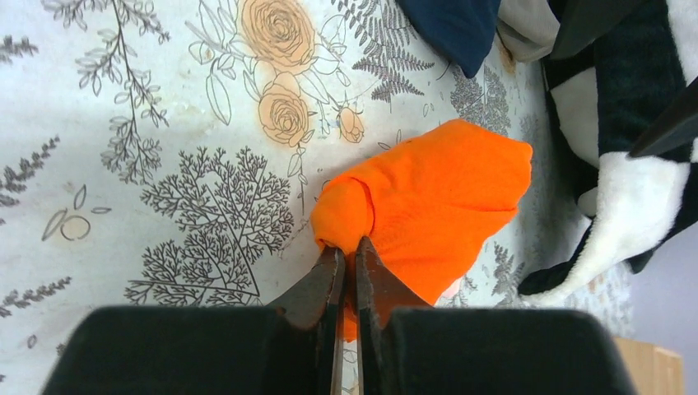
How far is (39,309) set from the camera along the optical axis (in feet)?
0.336

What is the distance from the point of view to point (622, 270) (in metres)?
0.515

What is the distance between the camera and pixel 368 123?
0.646ft

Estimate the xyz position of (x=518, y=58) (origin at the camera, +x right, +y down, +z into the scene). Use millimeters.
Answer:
(148, -129, 316)

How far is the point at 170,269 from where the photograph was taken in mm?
126

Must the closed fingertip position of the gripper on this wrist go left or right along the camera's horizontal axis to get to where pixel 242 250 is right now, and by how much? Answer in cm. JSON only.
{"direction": "left", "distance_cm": 4.4}

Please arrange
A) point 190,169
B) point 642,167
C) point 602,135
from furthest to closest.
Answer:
1. point 602,135
2. point 642,167
3. point 190,169

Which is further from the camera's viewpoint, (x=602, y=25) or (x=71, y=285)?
(x=602, y=25)

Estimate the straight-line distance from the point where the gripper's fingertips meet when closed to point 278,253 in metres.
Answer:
0.032

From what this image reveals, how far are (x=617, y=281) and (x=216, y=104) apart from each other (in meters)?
0.573

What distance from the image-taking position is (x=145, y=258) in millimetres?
121

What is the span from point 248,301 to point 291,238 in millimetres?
33

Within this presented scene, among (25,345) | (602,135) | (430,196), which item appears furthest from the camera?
(602,135)

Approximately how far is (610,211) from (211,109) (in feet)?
0.828

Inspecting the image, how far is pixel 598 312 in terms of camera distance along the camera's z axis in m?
0.429

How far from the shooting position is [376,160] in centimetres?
15.7

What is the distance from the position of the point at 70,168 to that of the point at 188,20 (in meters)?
0.071

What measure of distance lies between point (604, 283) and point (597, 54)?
0.302m

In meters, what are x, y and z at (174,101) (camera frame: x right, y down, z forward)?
(-0.066, -0.037, 0.131)

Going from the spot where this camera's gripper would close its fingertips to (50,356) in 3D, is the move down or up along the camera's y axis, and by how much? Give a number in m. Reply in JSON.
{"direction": "down", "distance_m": 0.027}

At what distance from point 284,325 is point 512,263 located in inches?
11.50

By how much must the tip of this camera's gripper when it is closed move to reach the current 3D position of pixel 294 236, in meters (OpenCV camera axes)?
(-0.025, -0.003, 0.011)

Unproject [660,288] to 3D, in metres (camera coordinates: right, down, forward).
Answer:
(0.456, 0.128, 0.521)

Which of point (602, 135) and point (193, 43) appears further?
point (602, 135)

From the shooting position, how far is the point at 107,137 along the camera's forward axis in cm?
11.7

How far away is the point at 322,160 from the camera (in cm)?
17.4

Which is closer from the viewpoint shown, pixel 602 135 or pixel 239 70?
pixel 239 70
